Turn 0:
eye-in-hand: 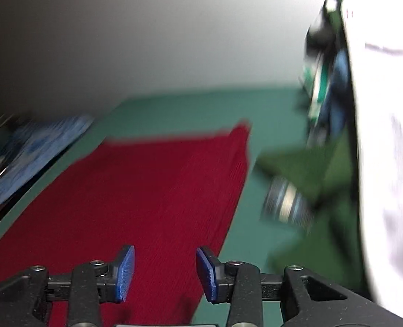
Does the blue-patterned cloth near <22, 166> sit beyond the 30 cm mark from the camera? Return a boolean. True
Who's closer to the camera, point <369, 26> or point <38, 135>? Point <369, 26>
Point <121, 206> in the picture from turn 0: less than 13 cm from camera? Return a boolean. False
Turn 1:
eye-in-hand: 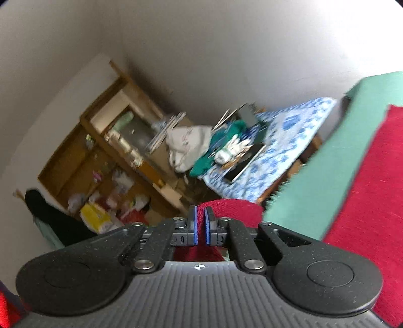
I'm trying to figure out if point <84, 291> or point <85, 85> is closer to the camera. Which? Point <84, 291>
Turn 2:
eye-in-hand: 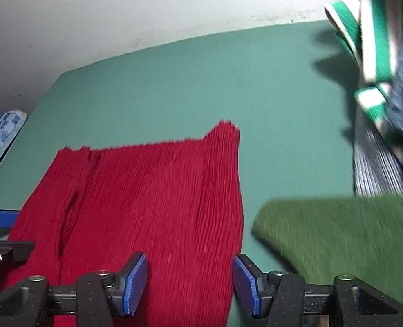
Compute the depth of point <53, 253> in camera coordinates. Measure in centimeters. 21.9 cm
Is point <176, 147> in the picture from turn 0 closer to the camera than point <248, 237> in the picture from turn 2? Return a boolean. False
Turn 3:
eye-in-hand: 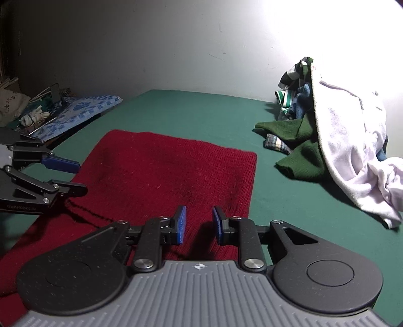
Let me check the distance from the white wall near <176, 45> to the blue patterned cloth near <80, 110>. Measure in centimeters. 42.2 cm
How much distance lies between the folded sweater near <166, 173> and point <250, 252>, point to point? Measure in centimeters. 17.7 cm
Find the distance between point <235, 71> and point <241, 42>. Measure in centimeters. 10.1 cm
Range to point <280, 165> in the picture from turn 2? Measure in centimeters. 20.4 cm
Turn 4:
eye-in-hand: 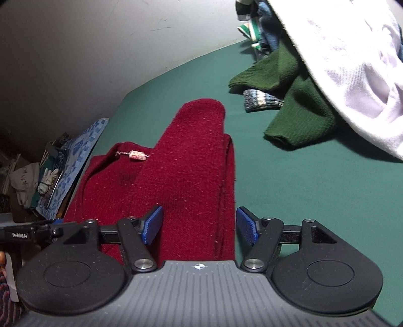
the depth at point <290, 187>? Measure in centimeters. 16.3 cm
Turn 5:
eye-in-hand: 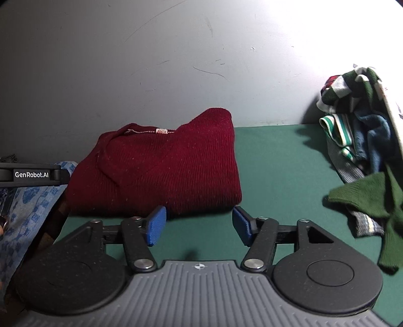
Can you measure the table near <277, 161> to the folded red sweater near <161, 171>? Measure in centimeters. 19.7 cm
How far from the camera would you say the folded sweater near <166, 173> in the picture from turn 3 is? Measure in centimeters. 22.8 cm
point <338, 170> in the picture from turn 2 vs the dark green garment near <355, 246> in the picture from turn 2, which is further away Point <338, 170> in the picture from turn 2
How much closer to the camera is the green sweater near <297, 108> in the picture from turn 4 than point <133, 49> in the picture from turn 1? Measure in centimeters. 96.1 cm
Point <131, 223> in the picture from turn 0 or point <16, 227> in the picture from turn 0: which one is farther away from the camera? Point <16, 227> in the picture from turn 0
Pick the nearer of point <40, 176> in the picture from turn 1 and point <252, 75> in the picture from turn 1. Point <252, 75> in the picture from turn 1
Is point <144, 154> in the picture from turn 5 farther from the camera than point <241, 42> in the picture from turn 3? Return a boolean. False
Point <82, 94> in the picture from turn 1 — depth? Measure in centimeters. 172.1 cm
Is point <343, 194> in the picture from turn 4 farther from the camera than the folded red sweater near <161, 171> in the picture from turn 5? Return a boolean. False
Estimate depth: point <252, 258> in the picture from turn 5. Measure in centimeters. 6.1 cm
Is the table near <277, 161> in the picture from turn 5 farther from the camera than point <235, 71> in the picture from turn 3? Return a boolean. False
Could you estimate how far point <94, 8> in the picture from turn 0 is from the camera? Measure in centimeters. 51.9 cm
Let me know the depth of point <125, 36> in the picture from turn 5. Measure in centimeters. 29.4 cm
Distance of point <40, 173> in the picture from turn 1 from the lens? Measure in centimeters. 156.6 cm
